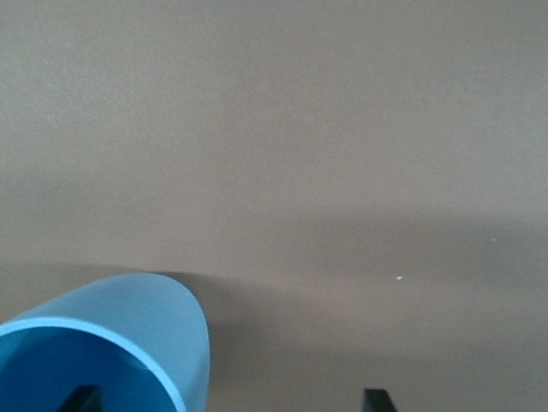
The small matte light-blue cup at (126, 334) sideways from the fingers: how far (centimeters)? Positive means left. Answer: +3.0
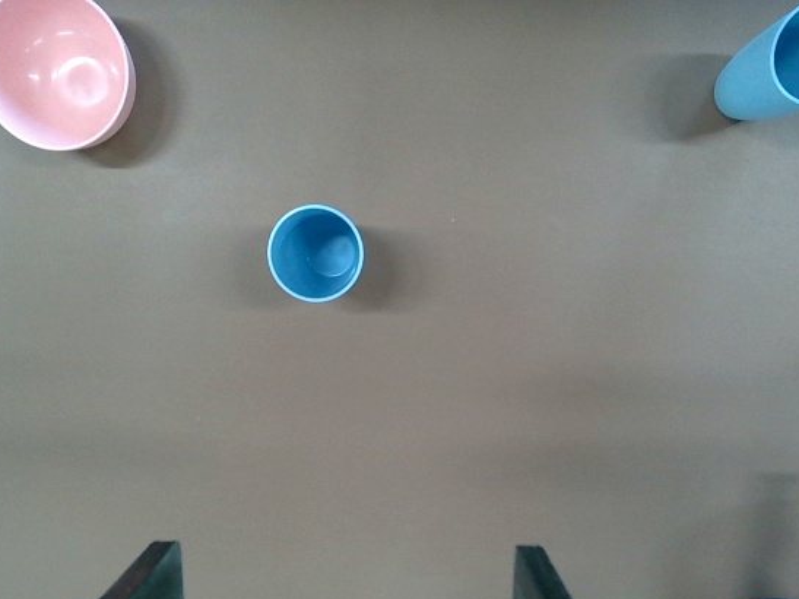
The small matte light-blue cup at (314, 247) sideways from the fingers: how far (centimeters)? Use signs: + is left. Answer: +6.1
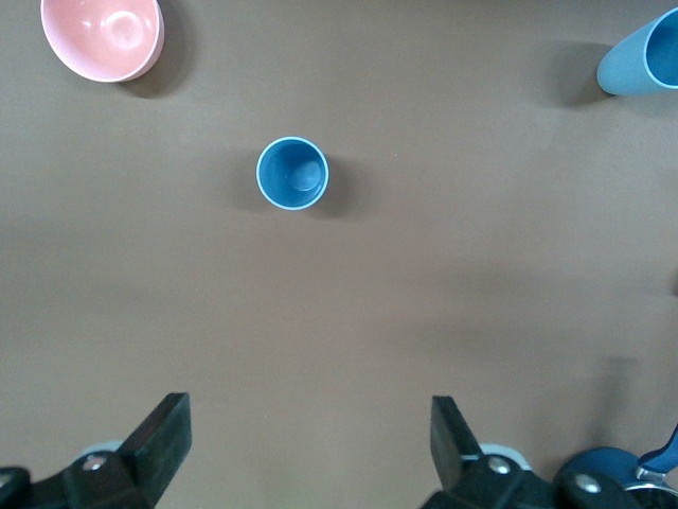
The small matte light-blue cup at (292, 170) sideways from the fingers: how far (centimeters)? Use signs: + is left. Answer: +5.0
